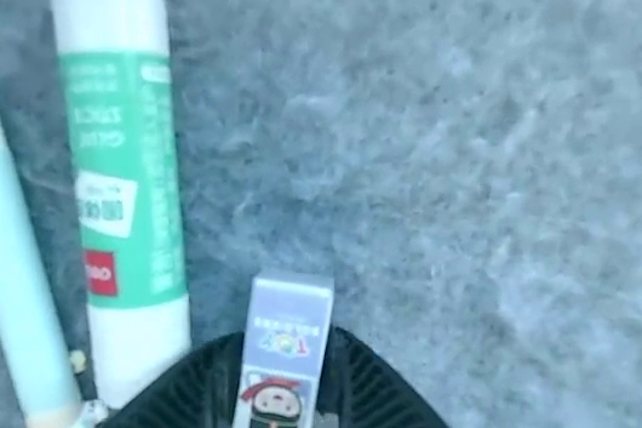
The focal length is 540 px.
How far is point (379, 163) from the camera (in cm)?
11.4
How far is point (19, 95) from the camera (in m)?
0.12
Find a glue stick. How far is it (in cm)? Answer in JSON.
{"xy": [108, 18], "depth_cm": 9.5}
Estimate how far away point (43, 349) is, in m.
0.12
